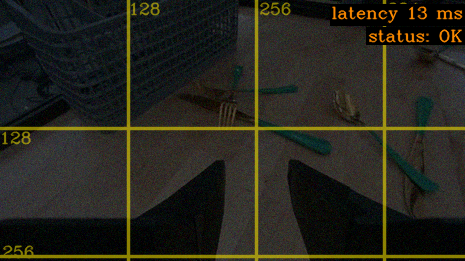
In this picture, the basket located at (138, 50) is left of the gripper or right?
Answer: Left
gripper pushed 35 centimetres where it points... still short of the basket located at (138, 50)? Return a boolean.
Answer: False
